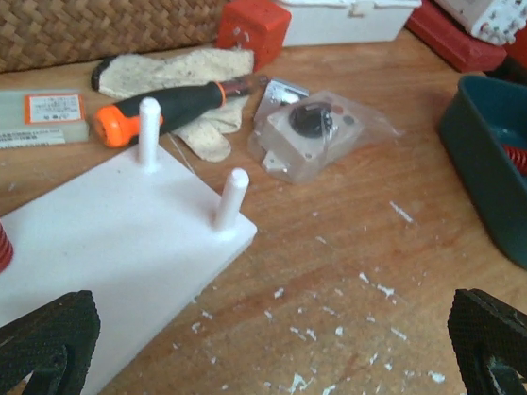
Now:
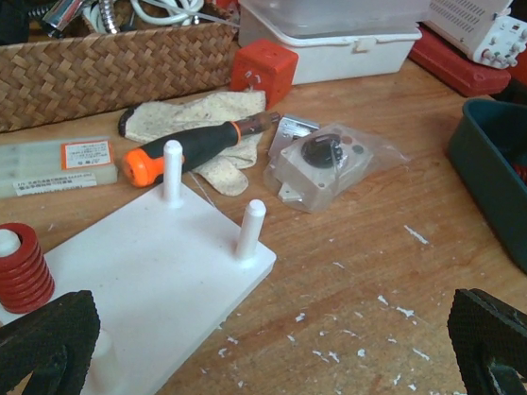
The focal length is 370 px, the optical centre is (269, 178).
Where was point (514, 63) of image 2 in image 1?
[512, 40]
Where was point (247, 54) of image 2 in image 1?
[237, 9]
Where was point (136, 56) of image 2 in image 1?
[112, 0]
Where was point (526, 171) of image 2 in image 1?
[515, 153]
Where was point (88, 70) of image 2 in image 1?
[56, 12]
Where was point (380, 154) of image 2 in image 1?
[370, 127]
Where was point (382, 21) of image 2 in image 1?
out of view
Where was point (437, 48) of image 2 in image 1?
[436, 18]
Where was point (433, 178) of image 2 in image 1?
[421, 154]
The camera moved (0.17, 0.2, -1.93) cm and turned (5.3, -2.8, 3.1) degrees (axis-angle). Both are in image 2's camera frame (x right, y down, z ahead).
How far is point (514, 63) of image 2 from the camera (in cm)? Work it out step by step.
Same point in image 1: (512, 40)
Lens distortion: small
Corrected for the turn = (512, 40) rotated by (-5.3, 2.8, -3.1) degrees = (523, 61)
Parallax in x = 523 - 514 = 9 px, too small to triangulate
Depth by eye ≈ 60.1 cm
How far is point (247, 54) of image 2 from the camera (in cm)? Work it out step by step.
Same point in image 1: (237, 9)
Lens distortion: small
Corrected for the turn = (237, 9) rotated by (-5.3, 2.8, -3.1) degrees = (248, 51)
Parallax in y = 51 - 54 = -3 px, too small to triangulate
Depth by eye ≈ 43.4 cm
